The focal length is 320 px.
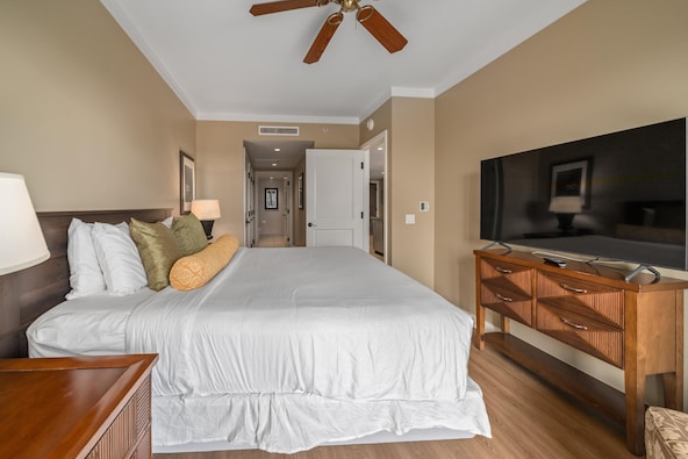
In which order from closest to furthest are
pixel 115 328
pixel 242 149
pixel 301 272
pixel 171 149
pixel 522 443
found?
1. pixel 115 328
2. pixel 522 443
3. pixel 301 272
4. pixel 171 149
5. pixel 242 149

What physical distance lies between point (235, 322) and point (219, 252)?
0.92 m

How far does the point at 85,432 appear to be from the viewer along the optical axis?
2.35 ft

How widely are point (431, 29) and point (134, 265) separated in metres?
2.68

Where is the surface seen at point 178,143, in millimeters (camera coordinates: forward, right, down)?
(3641, -1904, -992)

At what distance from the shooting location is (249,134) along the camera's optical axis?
15.5ft

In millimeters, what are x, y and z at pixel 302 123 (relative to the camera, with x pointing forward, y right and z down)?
(4842, -630, -1625)

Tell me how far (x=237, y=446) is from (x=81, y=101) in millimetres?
2021

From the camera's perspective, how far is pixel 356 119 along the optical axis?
494cm

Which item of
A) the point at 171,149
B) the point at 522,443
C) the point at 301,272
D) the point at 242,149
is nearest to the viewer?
the point at 522,443

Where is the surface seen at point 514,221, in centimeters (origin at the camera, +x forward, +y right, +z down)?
(241, 130, -6)

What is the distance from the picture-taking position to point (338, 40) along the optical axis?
2.65m

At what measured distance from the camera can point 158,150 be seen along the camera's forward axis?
298cm

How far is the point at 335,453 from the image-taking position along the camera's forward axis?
1.52 meters

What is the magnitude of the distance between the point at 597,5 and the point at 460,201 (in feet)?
5.89

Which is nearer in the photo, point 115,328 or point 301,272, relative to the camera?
point 115,328

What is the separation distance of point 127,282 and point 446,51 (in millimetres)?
3065

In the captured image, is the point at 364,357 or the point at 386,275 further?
the point at 386,275

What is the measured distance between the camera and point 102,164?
2.02 m

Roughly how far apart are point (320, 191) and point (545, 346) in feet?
10.9

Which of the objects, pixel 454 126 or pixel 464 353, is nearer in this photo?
pixel 464 353

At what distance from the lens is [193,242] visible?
7.97 feet

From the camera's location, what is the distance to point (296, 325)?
139 centimetres
